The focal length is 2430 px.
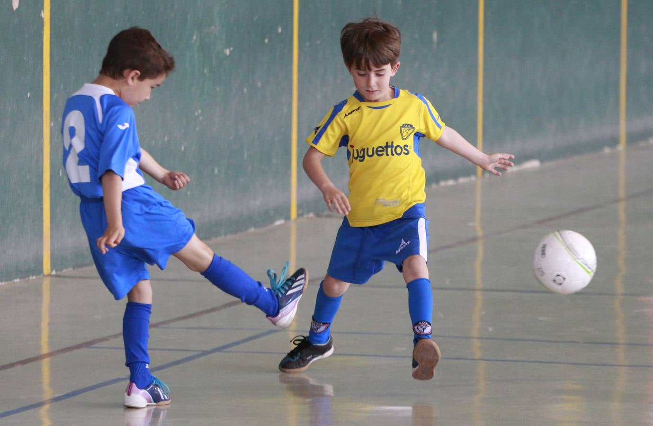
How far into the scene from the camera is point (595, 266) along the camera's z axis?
459 inches

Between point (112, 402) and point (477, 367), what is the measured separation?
5.52ft

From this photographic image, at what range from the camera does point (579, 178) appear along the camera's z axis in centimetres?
2394

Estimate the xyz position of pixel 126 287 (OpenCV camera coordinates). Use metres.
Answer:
(-0.69, 0.26, 8.41)

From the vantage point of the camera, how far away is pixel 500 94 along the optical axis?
25.3 m

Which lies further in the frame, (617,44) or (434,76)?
(617,44)

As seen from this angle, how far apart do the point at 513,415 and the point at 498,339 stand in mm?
2507

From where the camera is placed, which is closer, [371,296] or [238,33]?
[371,296]

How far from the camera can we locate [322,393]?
29.3 feet

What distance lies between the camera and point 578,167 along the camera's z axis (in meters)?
26.1

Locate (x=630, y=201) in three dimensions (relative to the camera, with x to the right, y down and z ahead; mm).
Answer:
(2566, -98, 20531)

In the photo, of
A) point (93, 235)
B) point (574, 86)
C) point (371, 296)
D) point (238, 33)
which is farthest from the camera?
point (574, 86)

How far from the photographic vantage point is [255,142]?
18047mm

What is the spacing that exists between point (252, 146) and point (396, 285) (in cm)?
463

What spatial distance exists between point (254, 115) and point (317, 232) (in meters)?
1.06

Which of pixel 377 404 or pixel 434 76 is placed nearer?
pixel 377 404

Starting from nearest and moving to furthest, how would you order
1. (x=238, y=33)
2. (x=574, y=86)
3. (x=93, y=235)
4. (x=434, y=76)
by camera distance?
1. (x=93, y=235)
2. (x=238, y=33)
3. (x=434, y=76)
4. (x=574, y=86)

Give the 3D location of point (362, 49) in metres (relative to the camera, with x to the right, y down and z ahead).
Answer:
(0.14, -0.62, 9.21)

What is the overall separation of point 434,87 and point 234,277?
14074 millimetres

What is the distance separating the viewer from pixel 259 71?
17984 mm

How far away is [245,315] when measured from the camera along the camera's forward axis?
11945 mm

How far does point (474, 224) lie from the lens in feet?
60.1

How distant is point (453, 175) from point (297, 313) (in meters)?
11.8
